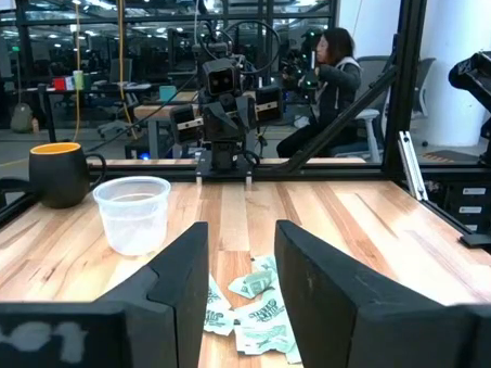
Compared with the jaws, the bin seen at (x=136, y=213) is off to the left.
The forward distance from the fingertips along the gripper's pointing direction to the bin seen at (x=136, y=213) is 31.3 cm.
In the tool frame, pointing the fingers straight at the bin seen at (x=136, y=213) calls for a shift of 11.2 cm to the left and 14.4 cm down.
